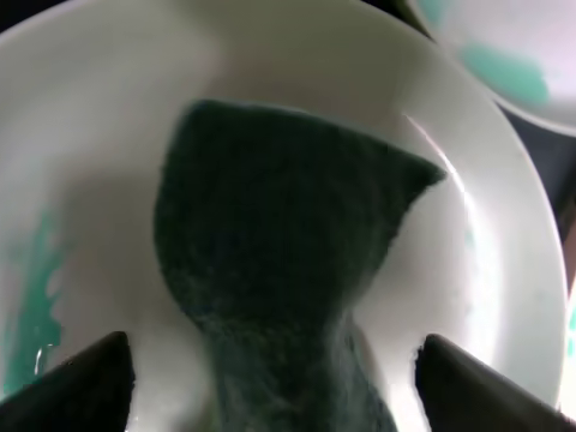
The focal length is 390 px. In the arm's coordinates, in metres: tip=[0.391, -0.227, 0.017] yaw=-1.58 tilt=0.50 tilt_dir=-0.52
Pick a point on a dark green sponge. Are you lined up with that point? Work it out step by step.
Dark green sponge: pixel (257, 258)
Spot straight below the gripper: (272, 354)
Error right in the image: about -0.006 m
Error up in the image: about 0.025 m
Image right, in the arm's axes = (cos(yaw), sin(yaw)) = (cos(-1.58), sin(-1.58)) = (-0.009, -1.000)
Image up, in the arm's axes = (-sin(yaw), cos(yaw)) = (1.000, -0.009)
Move = error right * image right + error up * image up = -0.006 * (-0.009, -1.000) + 0.025 * (1.000, -0.009) = (0.025, 0.006) m
Goal = tip + move = (0.391, -0.227) + (0.025, 0.006) = (0.416, -0.221) m
Length of the move = sqrt(0.025^2 + 0.006^2) = 0.026 m
Lined up (within 0.02 m)? 0.026 >= 0.02, so no
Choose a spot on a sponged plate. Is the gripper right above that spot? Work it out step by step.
Sponged plate: pixel (30, 137)
Spot straight below the gripper: (272, 354)
Error right in the image: about -0.055 m
Error up in the image: about 0.051 m
Image right, in the arm's axes = (cos(yaw), sin(yaw)) = (cos(-1.58), sin(-1.58)) = (-0.009, -1.000)
Image up, in the arm's axes = (-sin(yaw), cos(yaw)) = (1.000, -0.009)
Move = error right * image right + error up * image up = -0.055 * (-0.009, -1.000) + 0.051 * (1.000, -0.009) = (0.051, 0.055) m
Goal = tip + move = (0.391, -0.227) + (0.051, 0.055) = (0.442, -0.172) m
Length of the move = sqrt(0.051^2 + 0.055^2) = 0.075 m
Lined up (within 0.02 m)? 0.075 >= 0.02, so no
